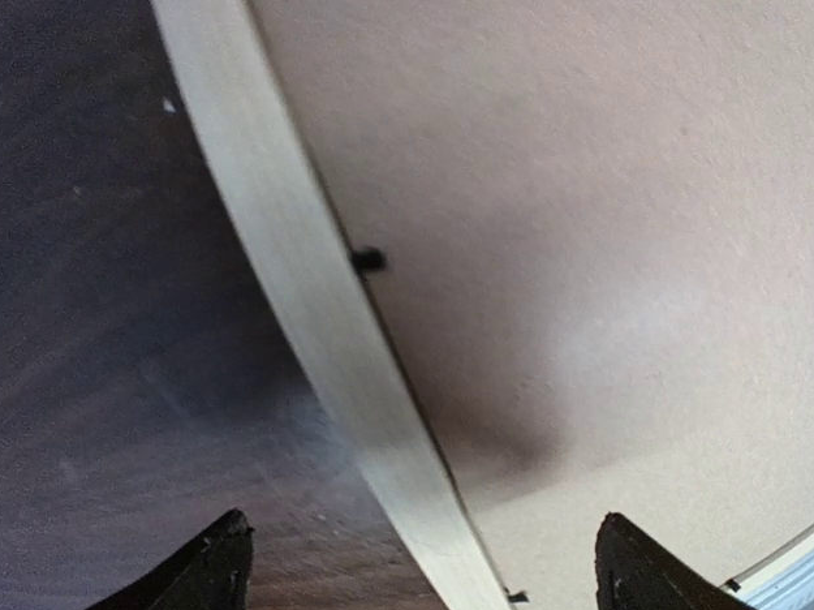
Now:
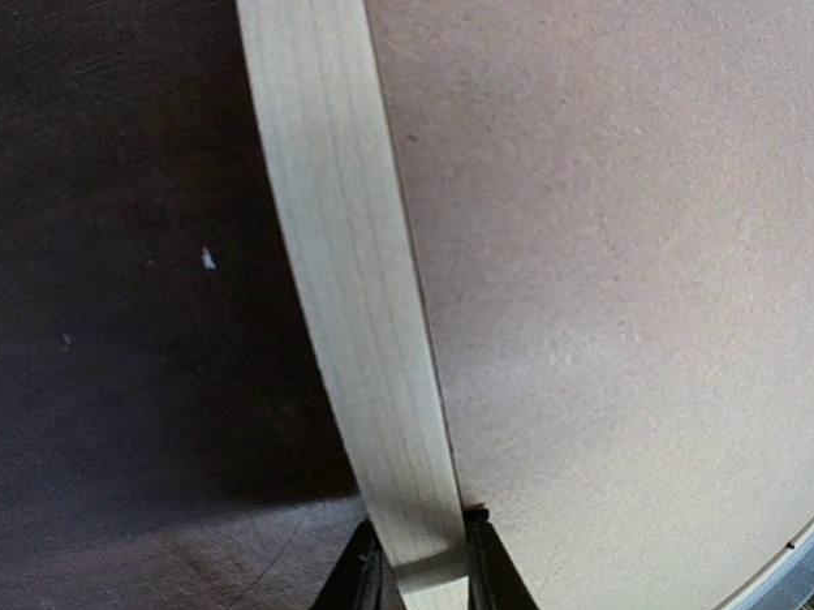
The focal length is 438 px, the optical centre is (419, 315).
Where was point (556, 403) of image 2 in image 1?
[465, 172]
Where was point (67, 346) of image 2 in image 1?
[77, 195]
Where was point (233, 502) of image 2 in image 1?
[197, 322]
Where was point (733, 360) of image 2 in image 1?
[725, 154]
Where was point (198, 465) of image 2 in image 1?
[168, 285]
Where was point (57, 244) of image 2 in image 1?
[73, 121]
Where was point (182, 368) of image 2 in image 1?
[153, 194]
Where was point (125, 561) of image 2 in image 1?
[120, 401]
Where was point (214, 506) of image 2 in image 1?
[182, 328]
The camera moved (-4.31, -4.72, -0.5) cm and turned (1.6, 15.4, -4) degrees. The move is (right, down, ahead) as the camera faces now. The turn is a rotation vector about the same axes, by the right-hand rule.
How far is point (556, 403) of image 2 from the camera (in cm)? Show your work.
Match in image 1: (465, 172)
Lens distortion: small
With the camera's turn undone = (465, 172) rotated by (-1.6, -15.4, 4) degrees = (356, 184)
Disparity in y = 184 - 403 = -219 px
Pixels from centre = 184 - 315 = -131 px
Depth = (focal length · move down - pixels from centre · move ahead) / disparity = (438 · (-4.72) - (-131) · (-0.5)) / (-219) = (-2067.36 - 65.5) / (-219) = -2132.86 / (-219) = 9.7 cm
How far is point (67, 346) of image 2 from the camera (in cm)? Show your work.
Match in image 1: (77, 195)
Lens distortion: too large to triangulate
Depth by eye ≈ 7.5 cm
